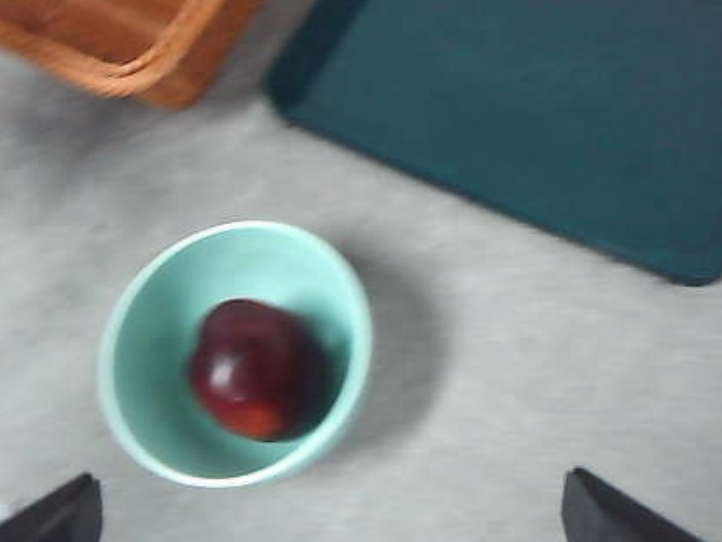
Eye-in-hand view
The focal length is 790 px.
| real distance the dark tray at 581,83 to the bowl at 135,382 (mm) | 262 |
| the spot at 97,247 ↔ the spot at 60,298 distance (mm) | 35 |
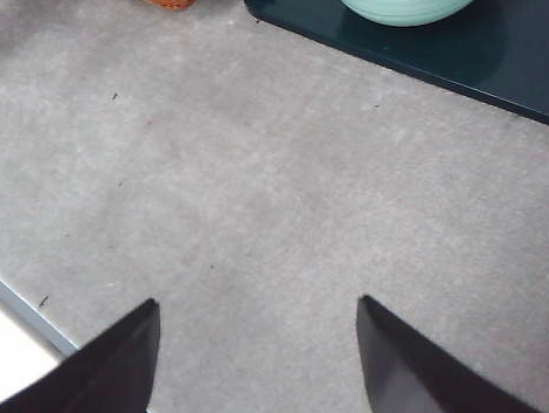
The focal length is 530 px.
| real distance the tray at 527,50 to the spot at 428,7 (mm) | 69 |
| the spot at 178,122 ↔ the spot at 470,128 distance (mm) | 193 |
